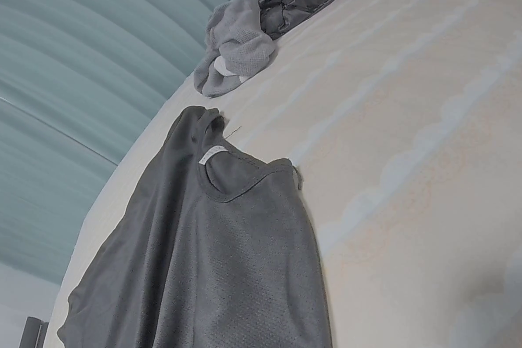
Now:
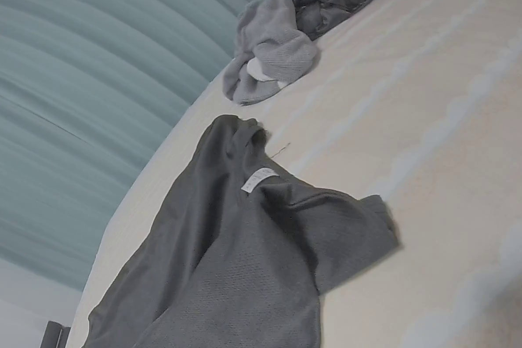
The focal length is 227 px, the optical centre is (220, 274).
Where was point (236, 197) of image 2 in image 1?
[197, 172]
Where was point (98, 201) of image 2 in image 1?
[77, 194]
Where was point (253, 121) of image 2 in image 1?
[215, 110]
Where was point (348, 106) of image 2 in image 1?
[287, 93]
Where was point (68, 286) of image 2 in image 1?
[47, 280]
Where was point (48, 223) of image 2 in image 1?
[27, 217]
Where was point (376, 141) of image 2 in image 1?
[300, 117]
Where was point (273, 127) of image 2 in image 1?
[231, 114]
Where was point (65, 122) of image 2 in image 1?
[46, 115]
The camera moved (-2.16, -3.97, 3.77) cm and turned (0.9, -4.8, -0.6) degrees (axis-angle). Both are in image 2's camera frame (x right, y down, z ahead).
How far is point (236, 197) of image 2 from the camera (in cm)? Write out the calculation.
In image 1: (197, 172)
Lens distortion: too large to triangulate
Depth ≈ 21.8 cm
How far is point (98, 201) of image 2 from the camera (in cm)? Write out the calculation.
In image 1: (77, 194)
Lens distortion: too large to triangulate
Depth ≈ 163.8 cm
